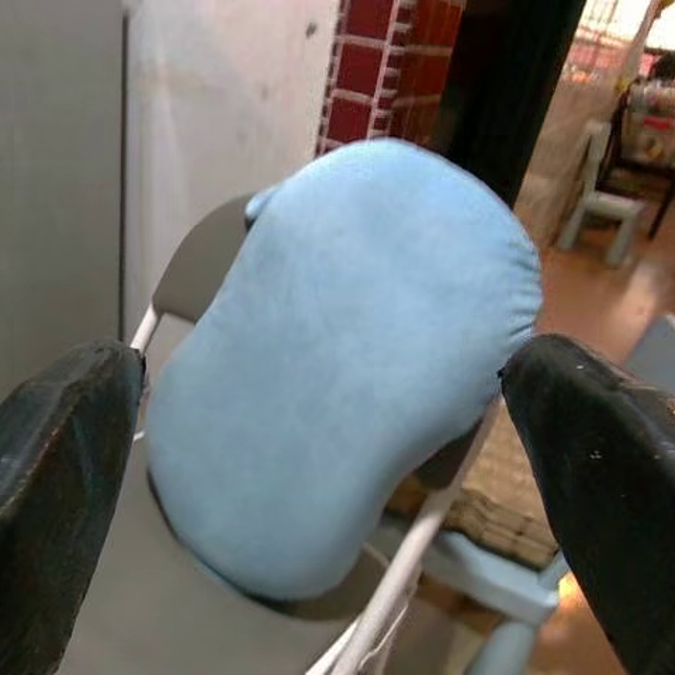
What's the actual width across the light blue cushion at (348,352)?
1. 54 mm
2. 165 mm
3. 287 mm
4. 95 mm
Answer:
3.
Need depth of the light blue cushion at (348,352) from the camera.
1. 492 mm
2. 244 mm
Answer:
1.
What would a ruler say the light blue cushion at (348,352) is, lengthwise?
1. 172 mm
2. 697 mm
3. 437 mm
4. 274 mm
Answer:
3.
